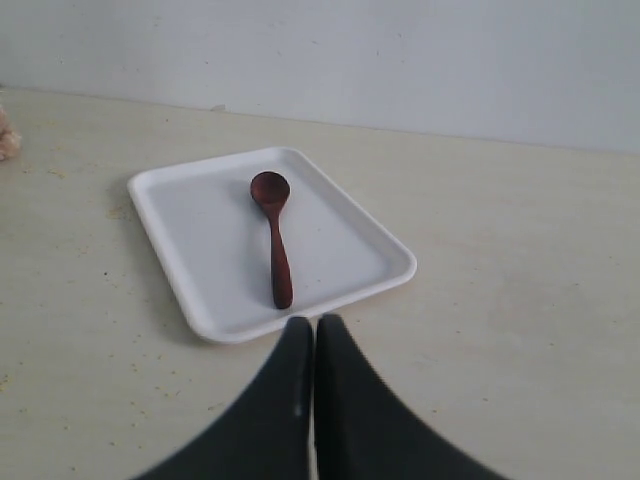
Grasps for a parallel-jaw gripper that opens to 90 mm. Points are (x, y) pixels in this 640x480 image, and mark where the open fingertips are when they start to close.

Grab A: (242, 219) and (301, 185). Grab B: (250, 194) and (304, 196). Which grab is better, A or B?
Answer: A

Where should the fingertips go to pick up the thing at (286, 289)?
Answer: [[258, 236], [291, 236]]

